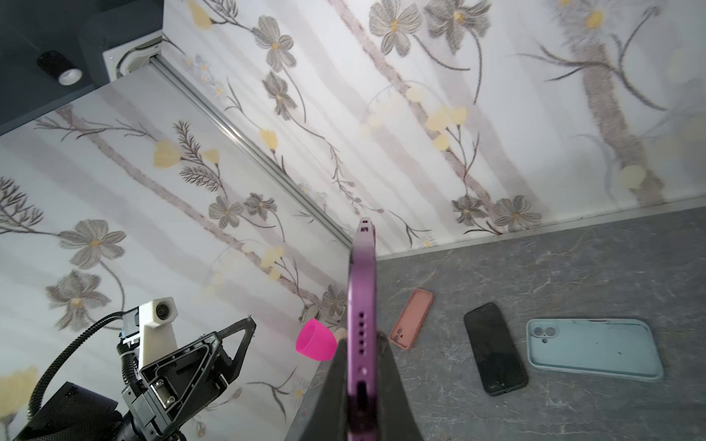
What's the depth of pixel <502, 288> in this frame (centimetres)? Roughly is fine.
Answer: Roughly 53 centimetres.
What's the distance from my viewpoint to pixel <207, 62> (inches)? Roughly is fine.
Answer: About 27 inches.
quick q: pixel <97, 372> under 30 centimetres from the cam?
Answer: no
